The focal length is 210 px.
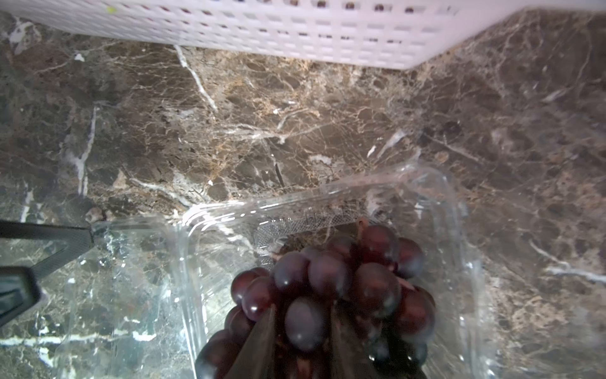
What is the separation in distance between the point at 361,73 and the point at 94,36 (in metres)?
0.213

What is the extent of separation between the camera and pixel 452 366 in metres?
0.145

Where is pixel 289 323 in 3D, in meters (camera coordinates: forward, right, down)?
(0.089, -0.004, 0.050)

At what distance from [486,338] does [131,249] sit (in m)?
0.271

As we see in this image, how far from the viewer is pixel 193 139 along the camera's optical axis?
0.166 metres

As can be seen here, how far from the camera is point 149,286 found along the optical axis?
17.4cm

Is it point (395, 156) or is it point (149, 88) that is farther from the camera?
point (149, 88)

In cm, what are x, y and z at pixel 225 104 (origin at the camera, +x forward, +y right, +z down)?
(16.2, -5.7, -6.4)

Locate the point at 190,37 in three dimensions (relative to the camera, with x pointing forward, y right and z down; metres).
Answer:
(0.136, -0.070, -0.094)

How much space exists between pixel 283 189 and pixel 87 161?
169 millimetres

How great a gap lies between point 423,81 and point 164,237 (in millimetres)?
221

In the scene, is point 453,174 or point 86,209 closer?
point 453,174

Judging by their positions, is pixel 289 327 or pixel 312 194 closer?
pixel 289 327

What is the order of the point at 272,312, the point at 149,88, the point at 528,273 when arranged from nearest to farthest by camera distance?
the point at 272,312 → the point at 528,273 → the point at 149,88

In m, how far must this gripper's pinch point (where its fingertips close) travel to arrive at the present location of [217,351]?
0.042

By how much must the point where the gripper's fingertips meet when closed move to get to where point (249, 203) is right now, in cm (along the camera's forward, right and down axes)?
(6.6, -3.9, -4.4)

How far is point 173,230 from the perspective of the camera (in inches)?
6.70

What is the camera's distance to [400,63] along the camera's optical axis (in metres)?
0.127

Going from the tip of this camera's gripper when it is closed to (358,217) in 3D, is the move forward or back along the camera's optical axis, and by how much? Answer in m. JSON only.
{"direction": "forward", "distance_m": 0.056}

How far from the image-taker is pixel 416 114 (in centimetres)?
14.5

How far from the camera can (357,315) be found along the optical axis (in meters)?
0.097

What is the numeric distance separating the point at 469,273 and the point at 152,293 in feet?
0.783

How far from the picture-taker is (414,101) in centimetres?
14.5

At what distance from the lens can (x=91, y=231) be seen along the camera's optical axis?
18.0 cm

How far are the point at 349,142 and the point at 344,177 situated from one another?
23mm

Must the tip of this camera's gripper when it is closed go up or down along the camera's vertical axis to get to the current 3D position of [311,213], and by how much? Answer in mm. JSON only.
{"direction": "up", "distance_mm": 38}

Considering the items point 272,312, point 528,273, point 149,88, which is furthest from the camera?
point 149,88
